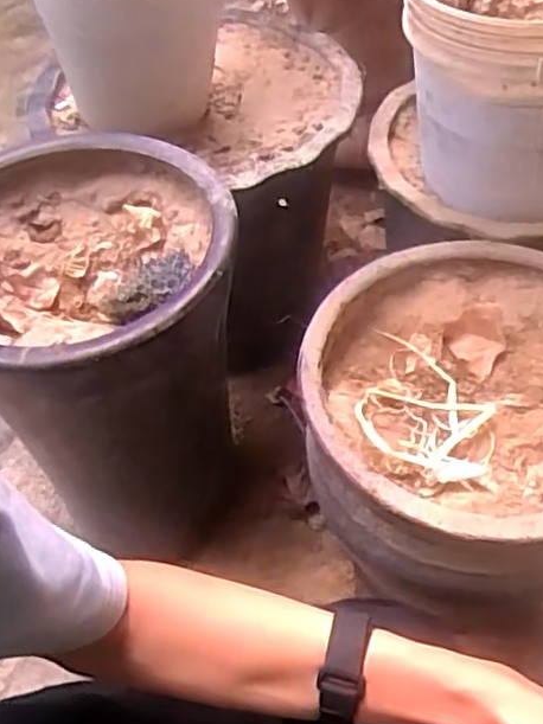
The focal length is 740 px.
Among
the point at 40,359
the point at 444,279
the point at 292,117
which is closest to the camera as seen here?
the point at 40,359

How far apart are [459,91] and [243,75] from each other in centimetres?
33.7

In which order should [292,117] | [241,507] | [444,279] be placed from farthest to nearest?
[241,507] > [292,117] > [444,279]

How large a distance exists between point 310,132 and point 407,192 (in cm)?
13.8

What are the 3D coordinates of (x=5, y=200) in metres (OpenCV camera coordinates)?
(-0.252, -0.154, 0.706)

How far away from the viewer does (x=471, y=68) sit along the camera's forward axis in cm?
64.9

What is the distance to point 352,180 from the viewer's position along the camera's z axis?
4.227 feet

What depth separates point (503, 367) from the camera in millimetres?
709

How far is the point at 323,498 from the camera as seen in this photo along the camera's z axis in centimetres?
71.9

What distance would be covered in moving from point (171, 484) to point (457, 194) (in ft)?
1.44

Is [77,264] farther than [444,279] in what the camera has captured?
No

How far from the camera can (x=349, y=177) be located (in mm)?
1288

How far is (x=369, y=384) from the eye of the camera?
0.73 meters

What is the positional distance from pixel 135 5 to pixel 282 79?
24.7 cm

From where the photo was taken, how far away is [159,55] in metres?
0.78

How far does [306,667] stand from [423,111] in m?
0.57

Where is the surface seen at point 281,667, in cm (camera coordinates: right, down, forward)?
(0.6, 18.0, 45.1)

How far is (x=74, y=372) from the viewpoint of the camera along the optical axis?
55.7cm

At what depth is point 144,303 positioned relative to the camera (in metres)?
0.60

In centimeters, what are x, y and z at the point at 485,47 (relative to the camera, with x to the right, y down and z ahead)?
(18.8, -27.6, 62.4)

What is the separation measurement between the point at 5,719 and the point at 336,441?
308 millimetres

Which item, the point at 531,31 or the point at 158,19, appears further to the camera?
the point at 158,19

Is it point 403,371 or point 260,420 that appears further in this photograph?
point 260,420
